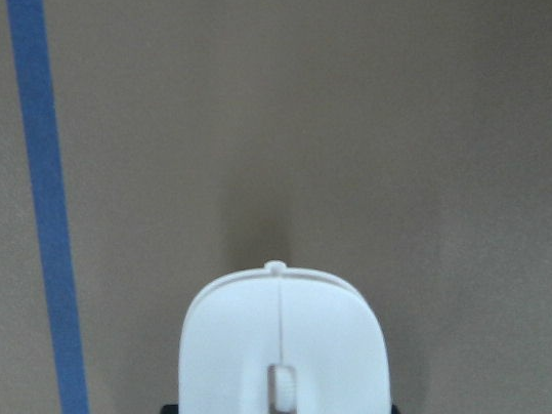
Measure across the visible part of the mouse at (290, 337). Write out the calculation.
Actual span ≈ 5.6 cm
Edges: (181, 337), (383, 337)
Span in the image = 383 − 181 = 202 px
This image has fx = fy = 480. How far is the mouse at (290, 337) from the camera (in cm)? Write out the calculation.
Distance from the camera = focal length × actual span / span in the image = 480 × 5.6 / 202 = 13.3 cm
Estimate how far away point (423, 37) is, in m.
0.142
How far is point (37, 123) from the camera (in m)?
0.147
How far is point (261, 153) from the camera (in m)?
0.151
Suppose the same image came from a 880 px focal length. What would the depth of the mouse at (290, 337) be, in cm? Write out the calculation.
Distance from the camera = focal length × actual span / span in the image = 880 × 5.6 / 202 = 24.4 cm
